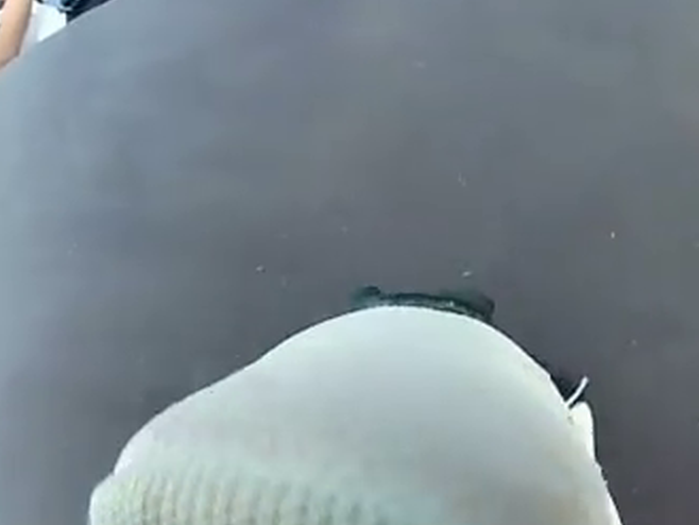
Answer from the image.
Which would the camera see as farther away: point column 35, row 266 or point column 366, row 305? -> point column 35, row 266
What depth would a depth sensor at the camera report for point column 311, row 147? Report lengths in cm. Leave out the unit. -> 18.0
How much is the distance from point column 366, row 305 to point column 75, row 434? Report lengths in cm. Leave out the unit. -> 14.7
Find which of point column 493, row 90 and point column 553, row 243 lies farther from the camera. -> point column 493, row 90
Of the two, point column 90, row 113 and point column 75, row 434, which is closest to the camera? -> point column 75, row 434
Please compute the straight-line distance between point column 311, row 147 and point column 35, row 266. Report lengths in cm. Leave out the unit. -> 17.1
I'm wondering how far point column 553, row 243 is from point column 90, row 113. Report lengths in cm. Leave out the unit. -> 27.2
